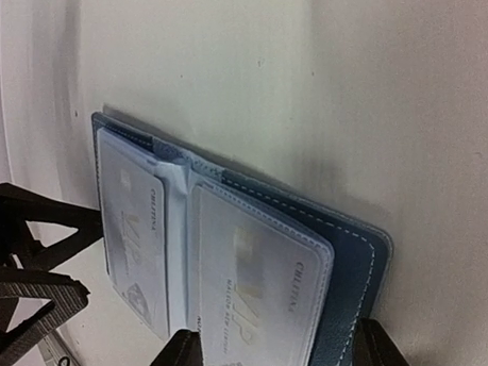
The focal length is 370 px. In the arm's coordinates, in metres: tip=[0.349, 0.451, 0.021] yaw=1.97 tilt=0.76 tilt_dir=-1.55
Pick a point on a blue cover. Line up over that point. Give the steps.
Blue cover: at (364, 247)
Going straight down, the gripper lands at: (286, 332)
Gap right in the picture ≈ 0.017 m
Gap up in the picture ≈ 0.030 m
Picture right, in the arm's axes = (cos(yaw), sin(yaw)) = (cos(1.97), sin(1.97)) = (-0.389, 0.921)
Picture up, in the arm's axes = (-sin(yaw), cos(yaw)) = (-0.921, -0.389)
Move = gap right × picture right + gap up × picture up = 0.017 × (-0.389, 0.921) + 0.030 × (-0.921, -0.389) = (-0.034, 0.004) m
Goal = tip + move = (0.349, 0.451) + (-0.034, 0.004) = (0.315, 0.455) m
Distance to move = √((-0.034)² + 0.004²) = 0.034 m
Lined up already (within 0.02 m)? 0.034 ≥ 0.02, so no
